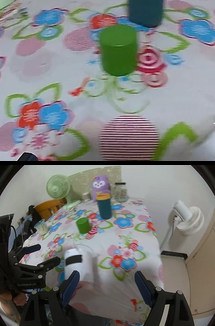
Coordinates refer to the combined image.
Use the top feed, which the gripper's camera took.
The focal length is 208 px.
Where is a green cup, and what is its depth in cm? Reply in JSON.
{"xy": [118, 51], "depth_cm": 23.2}
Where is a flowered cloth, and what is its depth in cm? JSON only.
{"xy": [68, 96], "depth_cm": 23.9}
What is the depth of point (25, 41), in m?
0.325
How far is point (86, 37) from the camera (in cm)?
31.9
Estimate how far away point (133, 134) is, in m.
0.205
